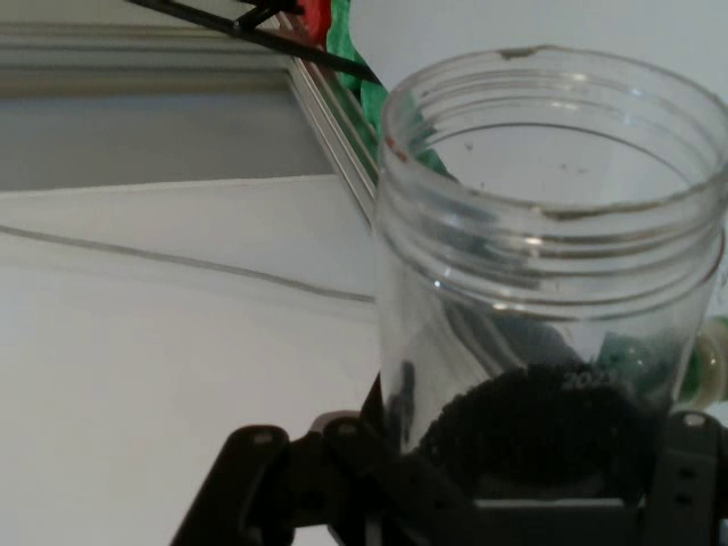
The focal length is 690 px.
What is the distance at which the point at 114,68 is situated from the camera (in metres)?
1.05

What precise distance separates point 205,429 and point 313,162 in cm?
47.8

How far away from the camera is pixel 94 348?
25.83 inches

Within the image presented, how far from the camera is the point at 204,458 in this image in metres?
0.58

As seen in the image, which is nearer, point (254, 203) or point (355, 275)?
point (355, 275)

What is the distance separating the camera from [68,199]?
2.692 ft

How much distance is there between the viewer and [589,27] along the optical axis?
42.2 centimetres

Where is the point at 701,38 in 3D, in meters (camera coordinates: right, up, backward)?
(0.168, 0.117, -0.346)

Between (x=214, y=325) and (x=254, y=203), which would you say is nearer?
(x=214, y=325)

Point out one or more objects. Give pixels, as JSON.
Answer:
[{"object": "clear jar", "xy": [545, 250]}]

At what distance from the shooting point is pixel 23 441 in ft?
1.87

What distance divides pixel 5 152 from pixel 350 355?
0.53 m

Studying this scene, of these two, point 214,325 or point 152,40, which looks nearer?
point 214,325

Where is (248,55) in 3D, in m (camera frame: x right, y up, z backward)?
(-0.184, 0.345, -1.095)

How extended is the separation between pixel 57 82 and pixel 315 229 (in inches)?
18.83

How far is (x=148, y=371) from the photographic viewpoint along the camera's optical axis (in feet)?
2.11

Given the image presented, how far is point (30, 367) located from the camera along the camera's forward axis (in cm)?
62.8

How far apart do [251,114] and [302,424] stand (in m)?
0.59
